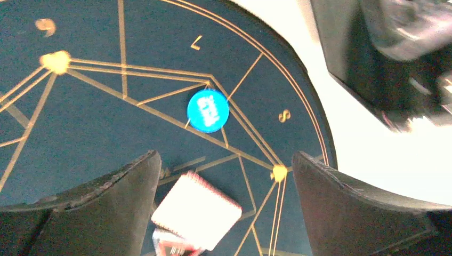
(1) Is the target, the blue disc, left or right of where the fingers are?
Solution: Left.
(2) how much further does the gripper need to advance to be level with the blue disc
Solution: Roughly 11.0 cm.
